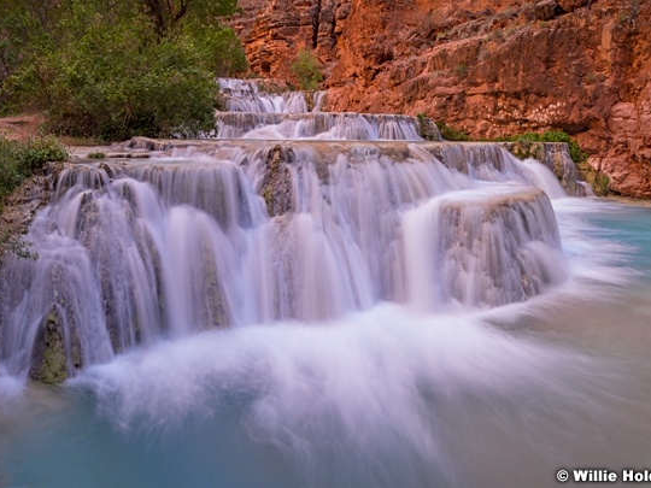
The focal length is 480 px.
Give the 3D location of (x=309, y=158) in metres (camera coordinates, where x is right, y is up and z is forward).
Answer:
(-0.23, 1.23, 6.96)

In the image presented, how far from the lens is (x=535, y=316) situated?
575 centimetres

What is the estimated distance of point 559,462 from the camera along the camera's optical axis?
335 cm

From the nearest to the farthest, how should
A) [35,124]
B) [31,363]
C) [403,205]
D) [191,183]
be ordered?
1. [31,363]
2. [191,183]
3. [403,205]
4. [35,124]

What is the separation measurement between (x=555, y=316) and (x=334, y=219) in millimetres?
3069

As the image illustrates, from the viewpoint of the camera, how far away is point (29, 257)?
468 centimetres

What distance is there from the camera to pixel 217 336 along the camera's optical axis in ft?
17.9

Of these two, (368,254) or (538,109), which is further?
(538,109)

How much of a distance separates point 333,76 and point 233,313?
21233 mm

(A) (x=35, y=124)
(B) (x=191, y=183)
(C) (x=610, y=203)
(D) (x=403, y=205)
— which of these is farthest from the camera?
(C) (x=610, y=203)

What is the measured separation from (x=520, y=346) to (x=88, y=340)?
4360mm

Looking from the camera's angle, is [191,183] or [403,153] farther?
[403,153]

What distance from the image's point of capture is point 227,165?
21.0ft

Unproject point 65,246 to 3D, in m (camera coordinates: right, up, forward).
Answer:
(-2.65, -0.02, 4.99)

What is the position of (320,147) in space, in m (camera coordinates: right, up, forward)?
(-0.08, 1.46, 7.33)

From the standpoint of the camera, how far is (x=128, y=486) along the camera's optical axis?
330cm

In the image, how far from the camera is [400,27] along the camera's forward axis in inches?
854

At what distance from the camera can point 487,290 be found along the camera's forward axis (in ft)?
20.2

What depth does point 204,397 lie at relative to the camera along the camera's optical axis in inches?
169

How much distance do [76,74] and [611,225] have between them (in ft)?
38.4

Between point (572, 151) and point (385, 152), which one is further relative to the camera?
point (572, 151)

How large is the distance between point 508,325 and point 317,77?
24381 millimetres

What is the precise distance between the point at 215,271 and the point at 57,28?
43.4 feet
